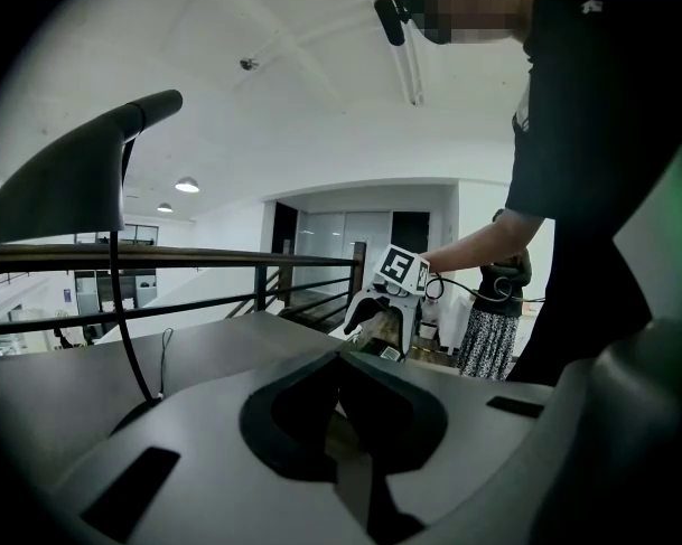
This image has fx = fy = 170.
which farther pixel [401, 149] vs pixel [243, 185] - pixel [243, 185]
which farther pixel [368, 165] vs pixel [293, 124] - pixel [293, 124]
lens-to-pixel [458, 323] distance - 2.06 m
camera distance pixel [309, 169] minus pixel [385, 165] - 0.54 m
